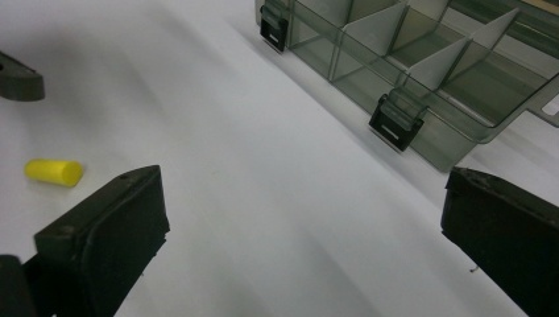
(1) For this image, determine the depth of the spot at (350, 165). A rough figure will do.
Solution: 17 cm
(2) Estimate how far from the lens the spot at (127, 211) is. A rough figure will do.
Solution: 6 cm
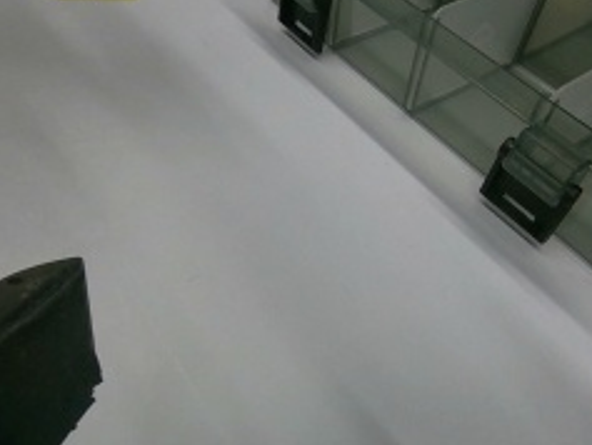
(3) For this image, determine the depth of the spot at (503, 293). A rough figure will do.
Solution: 16 cm
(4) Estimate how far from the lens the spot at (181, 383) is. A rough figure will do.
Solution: 14 cm
